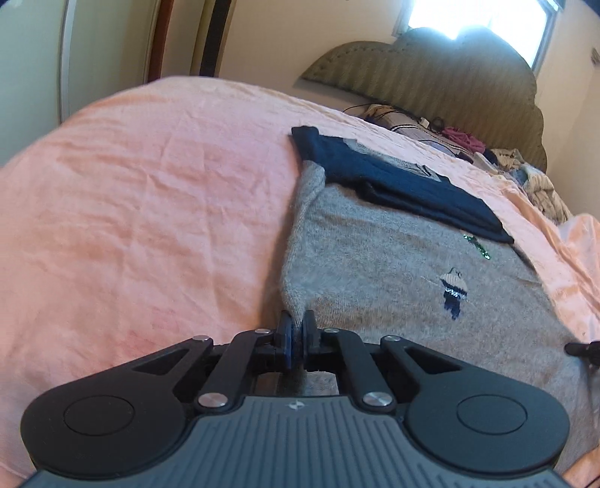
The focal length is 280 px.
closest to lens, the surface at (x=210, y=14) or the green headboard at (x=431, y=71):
The surface at (x=210, y=14).
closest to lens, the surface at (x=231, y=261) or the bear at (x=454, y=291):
The surface at (x=231, y=261).
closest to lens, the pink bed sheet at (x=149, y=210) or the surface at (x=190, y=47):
The pink bed sheet at (x=149, y=210).
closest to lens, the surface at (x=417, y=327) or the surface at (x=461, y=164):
The surface at (x=417, y=327).
